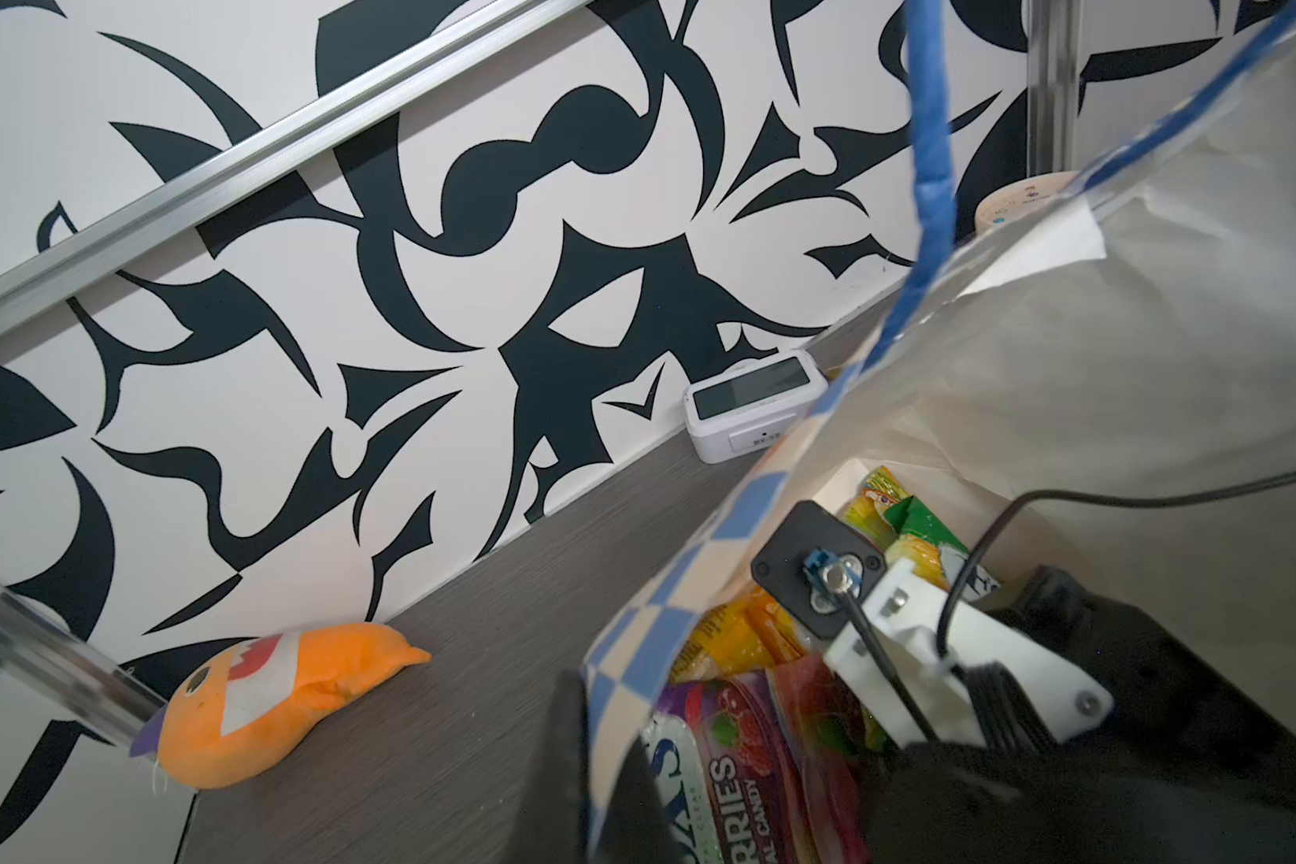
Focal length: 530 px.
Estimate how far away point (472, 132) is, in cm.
46.6
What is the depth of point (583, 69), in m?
0.478
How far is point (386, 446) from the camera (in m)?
0.537
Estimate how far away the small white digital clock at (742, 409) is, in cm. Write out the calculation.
True size ≈ 13.2 cm
Endpoints: (690, 432), (821, 375)
Apparent size = sqrt((821 - 690)^2 + (432 - 375)^2) = 143 px
Depth = focal length * true size / apparent size = 530 * 13.2 / 143 = 48.9 cm
